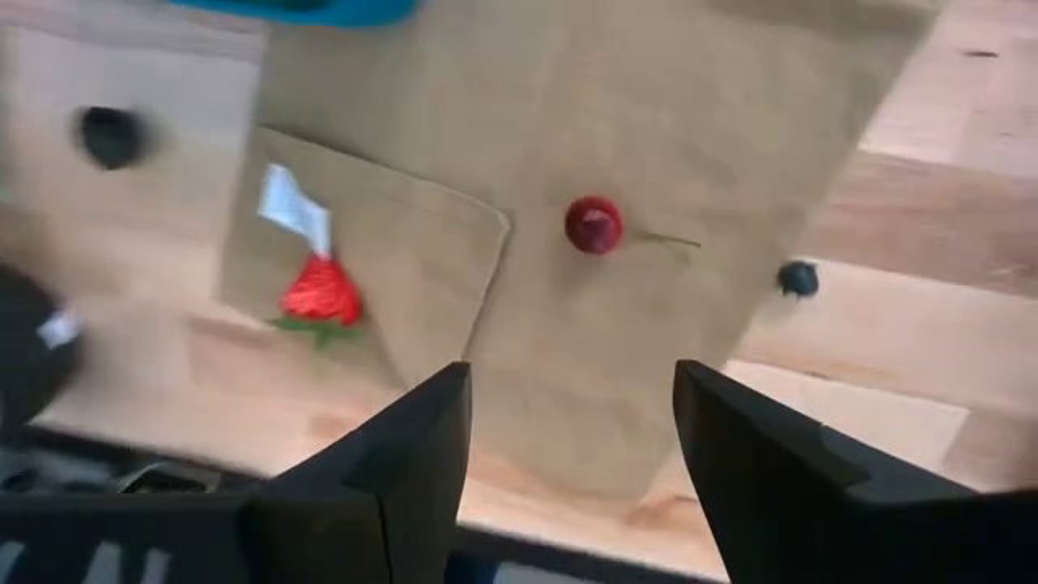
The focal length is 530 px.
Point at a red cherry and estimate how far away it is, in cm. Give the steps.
Location: (596, 224)
Edge pixels: (565, 226), (623, 226)
Span in pixels = 623 - 565 = 58 px
Physical span ≈ 2.3 cm
Depth = focal length · physical span / span in pixels = 530 · 2.3 / 58 = 21.0 cm
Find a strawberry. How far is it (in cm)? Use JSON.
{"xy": [321, 292], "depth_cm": 22.6}
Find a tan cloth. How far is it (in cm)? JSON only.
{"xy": [681, 148], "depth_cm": 20.8}
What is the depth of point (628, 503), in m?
0.274
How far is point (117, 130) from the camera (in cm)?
22.4
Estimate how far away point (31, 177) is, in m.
0.249
